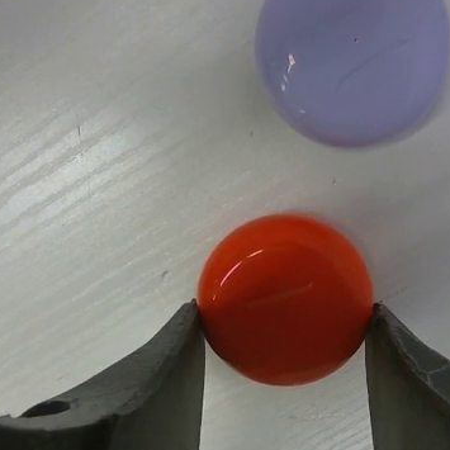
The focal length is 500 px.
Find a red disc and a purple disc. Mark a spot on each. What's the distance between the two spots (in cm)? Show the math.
Red disc: at (285, 299), depth ≈ 13.2 cm
Purple disc: at (353, 31), depth ≈ 12.0 cm
Gap across the image ≈ 6.8 cm
Depth gap = 13.2 − 12.0 = 1.2 cm
Total distance = √(gap across the image² + depth gap²) = √(6.8² + 1.2²) = 6.9 cm
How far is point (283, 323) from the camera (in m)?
0.134
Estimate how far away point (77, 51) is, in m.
0.135
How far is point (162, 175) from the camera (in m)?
0.143
